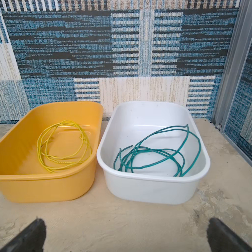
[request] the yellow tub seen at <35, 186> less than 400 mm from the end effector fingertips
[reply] Yes
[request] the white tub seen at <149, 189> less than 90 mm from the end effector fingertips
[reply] No
